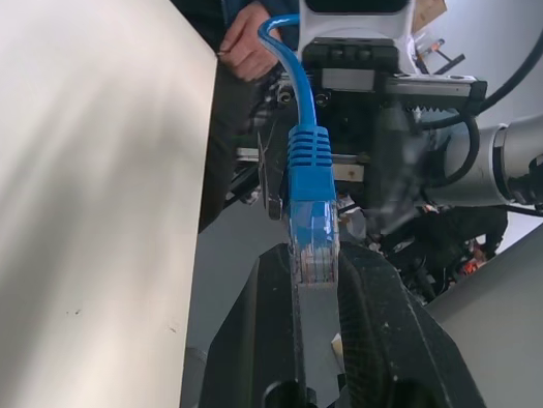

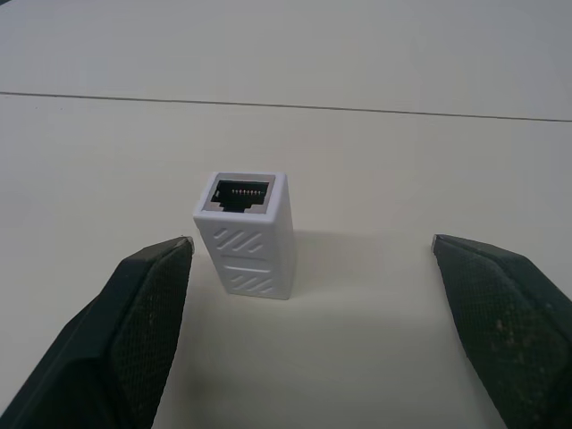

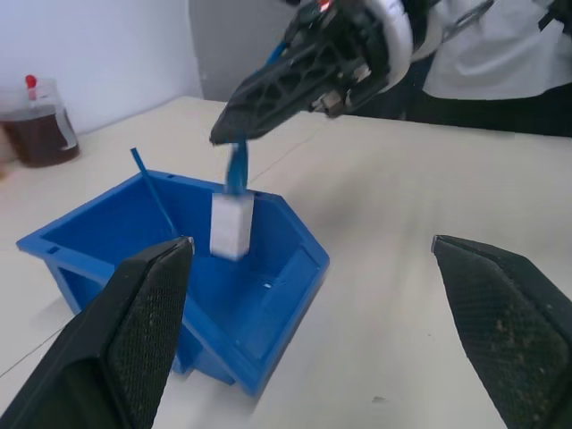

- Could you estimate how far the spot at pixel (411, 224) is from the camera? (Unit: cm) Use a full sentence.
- From the lens, the spot at pixel (411, 224) is about 37.4 cm away.
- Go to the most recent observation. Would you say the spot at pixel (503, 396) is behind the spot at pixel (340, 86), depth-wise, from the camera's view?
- No.
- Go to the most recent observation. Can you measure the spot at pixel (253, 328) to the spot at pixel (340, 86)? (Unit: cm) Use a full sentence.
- As the crow flies, the spot at pixel (253, 328) to the spot at pixel (340, 86) is 14.5 cm.
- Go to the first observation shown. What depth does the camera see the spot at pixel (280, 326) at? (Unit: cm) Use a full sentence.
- Measured from the camera, the spot at pixel (280, 326) is 6.7 cm away.
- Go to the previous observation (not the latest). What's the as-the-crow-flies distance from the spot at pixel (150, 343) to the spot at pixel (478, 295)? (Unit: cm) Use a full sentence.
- The spot at pixel (150, 343) and the spot at pixel (478, 295) sit about 6.9 cm from each other.
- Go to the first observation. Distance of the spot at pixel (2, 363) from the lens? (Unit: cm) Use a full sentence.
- The estimated depth of the spot at pixel (2, 363) from the camera is 16.1 cm.
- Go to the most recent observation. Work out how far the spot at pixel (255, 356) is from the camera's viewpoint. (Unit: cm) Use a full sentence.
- The depth of the spot at pixel (255, 356) is 19.2 cm.
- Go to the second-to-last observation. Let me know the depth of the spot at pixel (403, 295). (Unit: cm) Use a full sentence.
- In camera coordinates, the spot at pixel (403, 295) has a depth of 10.8 cm.
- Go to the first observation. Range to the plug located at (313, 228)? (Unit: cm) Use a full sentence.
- The distance between the lens and the plug located at (313, 228) is 9.3 cm.
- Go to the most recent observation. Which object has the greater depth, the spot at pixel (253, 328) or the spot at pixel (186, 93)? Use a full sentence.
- Depth comparison of the spot at pixel (253, 328) and the spot at pixel (186, 93): the farther is the spot at pixel (186, 93).
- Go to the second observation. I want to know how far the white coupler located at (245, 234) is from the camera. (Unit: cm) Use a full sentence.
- Along the camera's viewing axis, the white coupler located at (245, 234) is 9.1 cm out.
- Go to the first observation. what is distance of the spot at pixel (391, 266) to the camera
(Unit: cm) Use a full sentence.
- Measured from the camera, the spot at pixel (391, 266) is 8.3 cm away.
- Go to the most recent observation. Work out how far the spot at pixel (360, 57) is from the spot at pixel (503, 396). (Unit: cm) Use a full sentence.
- The distance from the spot at pixel (360, 57) to the spot at pixel (503, 396) is 15.9 cm.
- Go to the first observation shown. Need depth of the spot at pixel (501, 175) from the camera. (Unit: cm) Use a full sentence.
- Seen from the camera, the spot at pixel (501, 175) lies at a depth of 28.9 cm.
